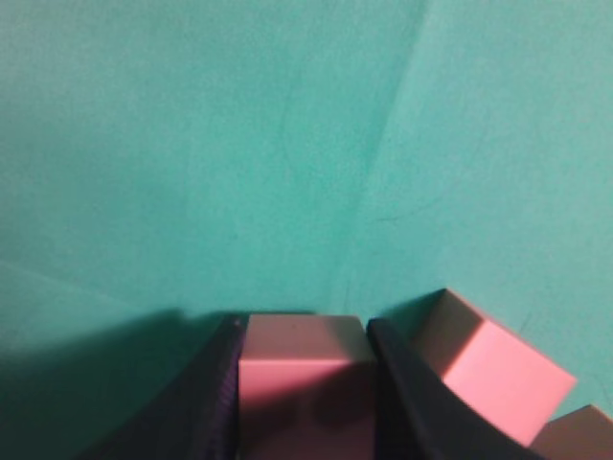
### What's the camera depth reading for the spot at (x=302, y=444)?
4.1 inches

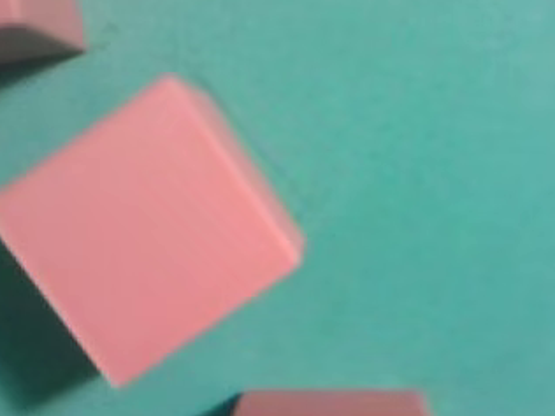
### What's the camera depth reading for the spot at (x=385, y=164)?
5.6 inches

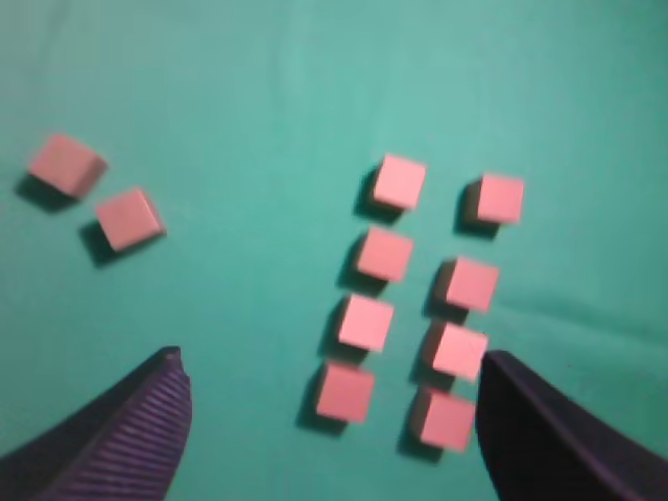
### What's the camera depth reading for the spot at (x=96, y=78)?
13.9 inches

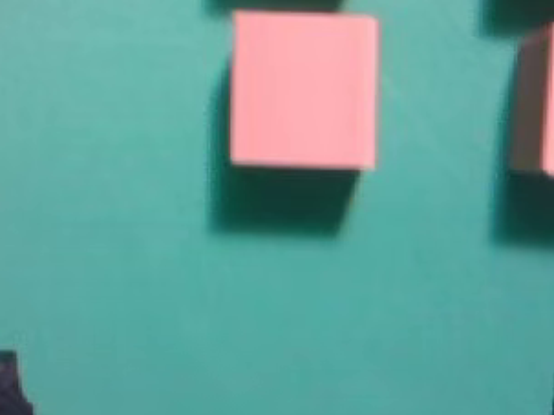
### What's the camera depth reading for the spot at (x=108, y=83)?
8.3 inches

